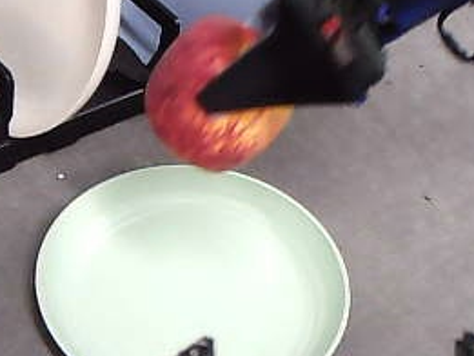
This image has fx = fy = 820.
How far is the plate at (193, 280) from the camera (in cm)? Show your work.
Real span ≈ 20.3 cm
Edges: (36, 256), (349, 315)
Apparent span = √((349 - 36)² + (315 - 256)²) = 319 px
Depth = focal length × real span / apparent span = 820 × 20.3 / 319 = 52.2 cm
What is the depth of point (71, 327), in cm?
50.4
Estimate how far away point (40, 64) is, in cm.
57.4
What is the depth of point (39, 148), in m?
0.598
